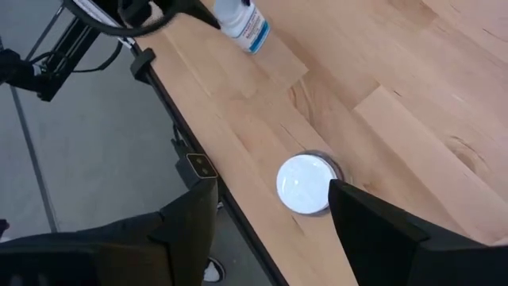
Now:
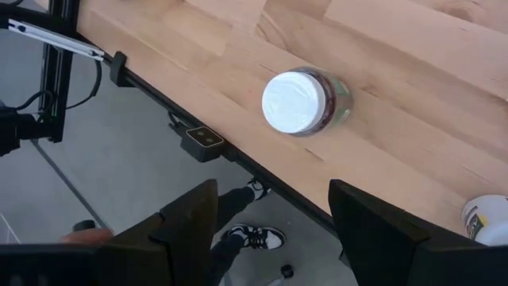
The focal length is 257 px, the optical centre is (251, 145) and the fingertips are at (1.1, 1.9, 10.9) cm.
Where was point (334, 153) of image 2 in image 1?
[317, 232]
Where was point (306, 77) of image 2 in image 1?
[327, 166]
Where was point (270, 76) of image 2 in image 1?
[287, 139]
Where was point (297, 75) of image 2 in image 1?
[320, 162]
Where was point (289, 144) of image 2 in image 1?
[277, 206]
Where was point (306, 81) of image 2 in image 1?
[327, 171]
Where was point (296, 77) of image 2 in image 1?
[319, 164]
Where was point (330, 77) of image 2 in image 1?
[340, 164]
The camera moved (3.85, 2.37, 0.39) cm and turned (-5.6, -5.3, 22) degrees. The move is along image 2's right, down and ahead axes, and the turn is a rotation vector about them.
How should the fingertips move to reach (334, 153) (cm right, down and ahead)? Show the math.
In image 1: (317, 232)
Lens distortion: small
Without the rotation = (317, 232) rotated by (5.6, 5.3, -22) degrees = (364, 172)
Shift in x = 364 - 334 = 30 px
Pixels from centre = 364 - 251 = 113 px
Depth = (focal length · move right - pixels from centre · move ahead) / shift = (257 · 3.85 - 113 · 0.39) / 30 = (989.45 - 44.07) / 30 = 945.38 / 30 = 31.5 cm
Right of the camera = (x - centre x) · depth / focal length = (334 - 251) · 31.5 / 257 = 10.2 cm
Down from the camera = (y - centre y) · depth / focal length = (153 - 145) · 31.5 / 257 = 1.0 cm
From the fingertips = (right, down, depth) - fingertips = (10.2, 1.0, 31.5) - (1.1, 1.9, 10.9) = (9.1, -0.9, 20.6) cm
Would the fingertips close on that exact spot? no
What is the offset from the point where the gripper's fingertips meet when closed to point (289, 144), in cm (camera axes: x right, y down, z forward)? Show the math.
In image 1: (277, 206)
Lens distortion: small
Without the rotation = (277, 206) rotated by (5.6, 5.3, -22) degrees = (317, 163)
Shift in x = 317 - 289 = 28 px
Pixels from centre = 317 - 251 = 66 px
Depth = (focal length · move right - pixels from centre · move ahead) / shift = (257 · 3.85 - 66 · 0.39) / 28 = (989.45 - 25.74) / 28 = 963.71 / 28 = 34.4 cm
Right of the camera = (x - centre x) · depth / focal length = (289 - 251) · 34.4 / 257 = 5.1 cm
Down from the camera = (y - centre y) · depth / focal length = (144 - 145) · 34.4 / 257 = -0.1 cm
From the fingertips = (right, down, depth) - fingertips = (5.1, -0.1, 34.4) - (1.1, 1.9, 10.9) = (4.0, -2.0, 23.5) cm
Would the fingertips close on that exact spot? no
